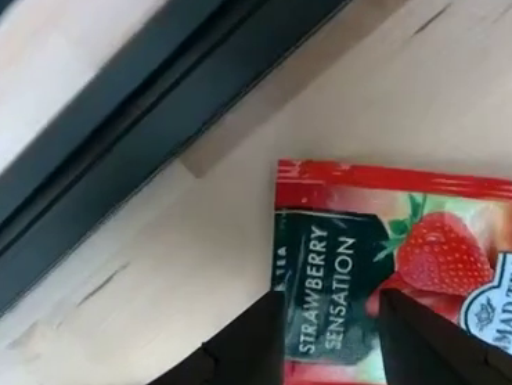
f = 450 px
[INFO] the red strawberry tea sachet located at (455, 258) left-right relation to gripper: right
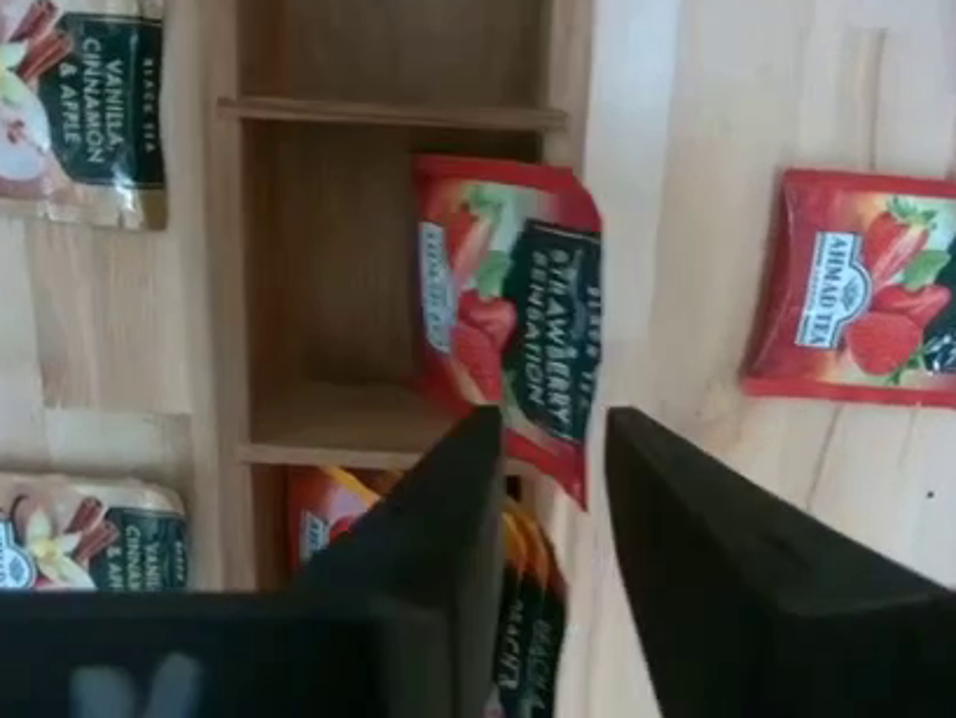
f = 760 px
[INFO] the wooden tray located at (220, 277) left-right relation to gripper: left
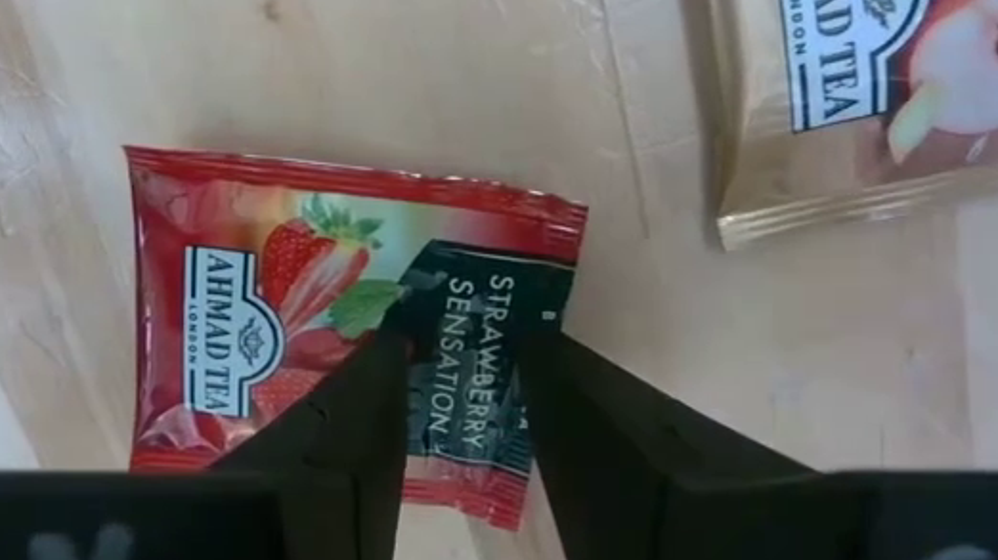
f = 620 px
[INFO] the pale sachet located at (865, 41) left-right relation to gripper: right
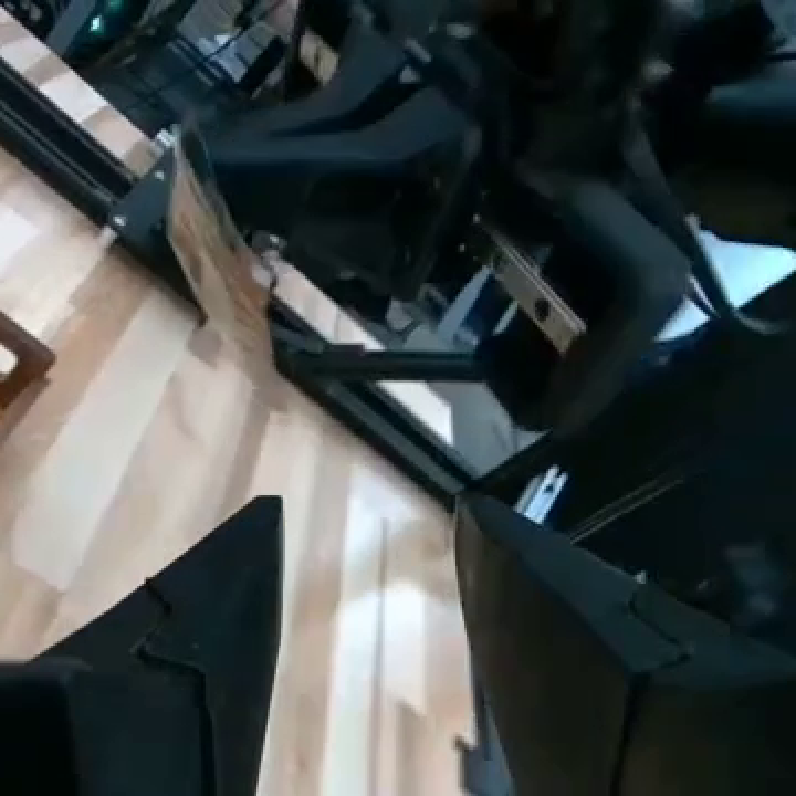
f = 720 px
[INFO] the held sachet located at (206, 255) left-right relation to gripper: left
